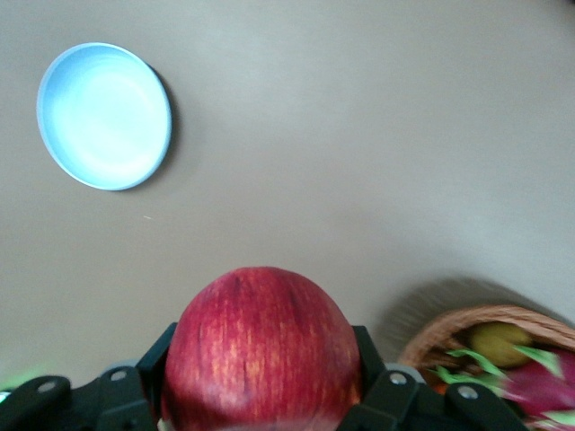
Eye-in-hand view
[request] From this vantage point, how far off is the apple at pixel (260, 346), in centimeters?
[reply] Around 10.3 cm.
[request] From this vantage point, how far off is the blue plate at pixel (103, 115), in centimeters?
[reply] Around 50.3 cm.
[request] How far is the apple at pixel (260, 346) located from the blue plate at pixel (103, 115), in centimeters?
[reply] Around 51.5 cm.
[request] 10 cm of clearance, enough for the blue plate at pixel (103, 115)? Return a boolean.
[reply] False
